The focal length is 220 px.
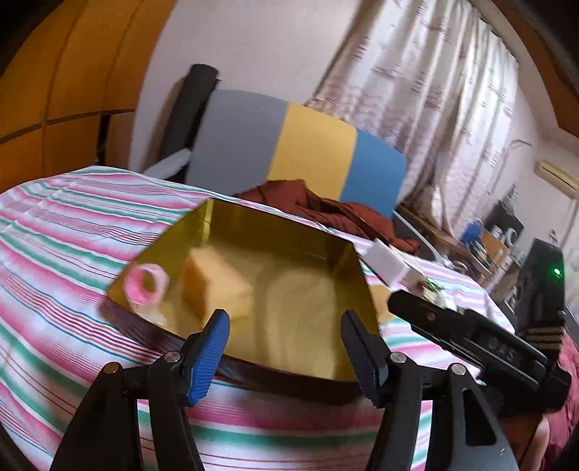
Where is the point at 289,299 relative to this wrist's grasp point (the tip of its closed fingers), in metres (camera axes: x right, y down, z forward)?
(0.007, 0.028, 0.165)

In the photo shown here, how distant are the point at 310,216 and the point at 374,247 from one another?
0.245 metres

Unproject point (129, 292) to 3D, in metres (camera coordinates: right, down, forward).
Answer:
(-0.133, 0.034, 0.154)

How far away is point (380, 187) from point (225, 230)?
0.994m

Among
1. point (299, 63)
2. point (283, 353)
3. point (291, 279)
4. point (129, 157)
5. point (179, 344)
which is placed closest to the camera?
point (179, 344)

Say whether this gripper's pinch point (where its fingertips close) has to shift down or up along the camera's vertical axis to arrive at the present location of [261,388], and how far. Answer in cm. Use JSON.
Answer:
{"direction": "down", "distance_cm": 8.8}

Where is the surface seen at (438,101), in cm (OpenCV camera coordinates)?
(96.1, -94.5, 88.7)

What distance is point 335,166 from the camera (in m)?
1.004

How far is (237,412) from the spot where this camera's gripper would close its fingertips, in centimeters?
10.9

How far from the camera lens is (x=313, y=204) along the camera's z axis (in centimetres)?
70.9

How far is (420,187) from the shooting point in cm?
129.5

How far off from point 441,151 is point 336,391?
1.613m

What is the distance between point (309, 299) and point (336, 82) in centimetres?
123.3

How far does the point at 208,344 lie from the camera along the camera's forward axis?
0.288 feet

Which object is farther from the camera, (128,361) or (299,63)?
(299,63)

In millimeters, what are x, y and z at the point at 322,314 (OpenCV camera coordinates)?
(52, 83, 290)

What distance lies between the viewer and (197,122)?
0.894m

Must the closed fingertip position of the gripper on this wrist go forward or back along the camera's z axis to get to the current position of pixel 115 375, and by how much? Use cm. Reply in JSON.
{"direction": "back", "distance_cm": 7.3}

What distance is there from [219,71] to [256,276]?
3.956ft

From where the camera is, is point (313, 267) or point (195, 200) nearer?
point (313, 267)

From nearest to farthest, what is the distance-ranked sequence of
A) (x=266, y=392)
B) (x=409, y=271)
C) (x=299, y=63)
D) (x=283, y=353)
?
(x=266, y=392) < (x=283, y=353) < (x=409, y=271) < (x=299, y=63)

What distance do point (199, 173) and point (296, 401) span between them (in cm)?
98.5

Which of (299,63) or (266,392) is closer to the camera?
(266,392)

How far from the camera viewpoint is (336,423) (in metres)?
0.159

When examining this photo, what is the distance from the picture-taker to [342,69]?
0.900m

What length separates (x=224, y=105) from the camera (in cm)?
83.6

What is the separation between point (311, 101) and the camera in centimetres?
103.0
